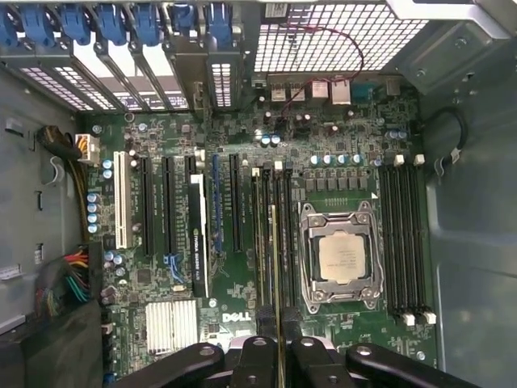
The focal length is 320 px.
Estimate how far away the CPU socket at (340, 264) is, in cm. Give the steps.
Real span ≈ 8.2 cm
Opposite edges: (337, 213), (343, 301)
Apparent span = √((343 − 337)² + (301 − 213)²) = 88 px
Depth = focal length × real span ÷ apparent span = 320 × 8.2 ÷ 88 = 29.8 cm
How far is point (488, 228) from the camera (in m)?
0.240
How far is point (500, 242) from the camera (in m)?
0.229
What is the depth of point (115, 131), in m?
0.294
